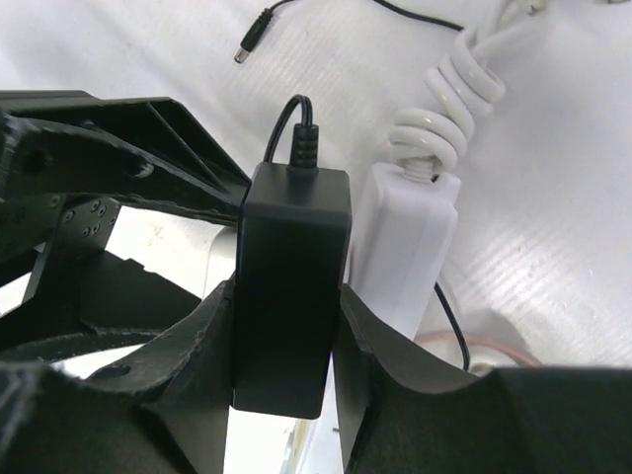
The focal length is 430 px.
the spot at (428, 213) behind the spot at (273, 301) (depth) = 5.8 centimeters
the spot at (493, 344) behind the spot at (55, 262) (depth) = 7.4 centimeters
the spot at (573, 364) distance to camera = 23.9 centimeters
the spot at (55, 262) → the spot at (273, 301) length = 11.4 centimeters
